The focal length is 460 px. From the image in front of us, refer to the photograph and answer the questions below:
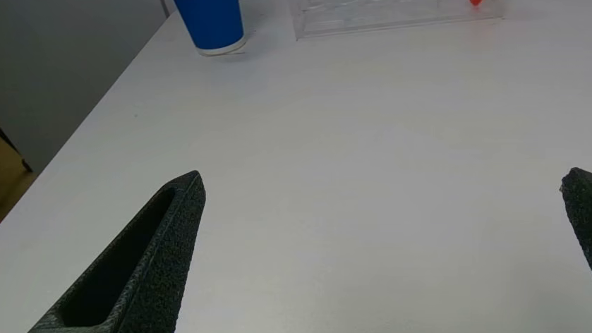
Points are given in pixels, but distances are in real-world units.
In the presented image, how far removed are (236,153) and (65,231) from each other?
13.4cm

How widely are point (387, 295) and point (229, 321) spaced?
8.8cm

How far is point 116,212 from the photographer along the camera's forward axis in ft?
1.143

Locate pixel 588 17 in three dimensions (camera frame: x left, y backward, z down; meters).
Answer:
(-0.302, -0.443, -0.154)

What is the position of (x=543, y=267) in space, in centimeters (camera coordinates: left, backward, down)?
(-13.6, -23.3, 5.5)

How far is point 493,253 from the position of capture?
0.247 metres

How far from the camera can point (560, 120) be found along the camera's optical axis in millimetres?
325

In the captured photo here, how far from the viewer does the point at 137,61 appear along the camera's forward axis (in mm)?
563

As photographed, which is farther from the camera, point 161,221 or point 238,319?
point 238,319

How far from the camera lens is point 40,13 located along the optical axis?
0.813m

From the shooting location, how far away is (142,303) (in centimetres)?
8.7

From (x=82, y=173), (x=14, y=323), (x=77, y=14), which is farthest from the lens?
(x=77, y=14)

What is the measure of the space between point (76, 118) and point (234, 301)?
81.7 cm

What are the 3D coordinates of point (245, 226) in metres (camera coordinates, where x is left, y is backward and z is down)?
(0.033, -0.307, 0.040)

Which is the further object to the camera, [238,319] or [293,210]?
[293,210]

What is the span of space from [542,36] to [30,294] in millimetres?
478

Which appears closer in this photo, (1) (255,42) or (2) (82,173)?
(2) (82,173)

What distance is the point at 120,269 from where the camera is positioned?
91 mm

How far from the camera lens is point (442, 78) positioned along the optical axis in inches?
15.90

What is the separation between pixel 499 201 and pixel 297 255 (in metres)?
0.133

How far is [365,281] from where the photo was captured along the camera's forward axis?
252 mm

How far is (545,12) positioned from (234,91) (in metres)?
0.342

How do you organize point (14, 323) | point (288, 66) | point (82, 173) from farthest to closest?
point (288, 66), point (82, 173), point (14, 323)
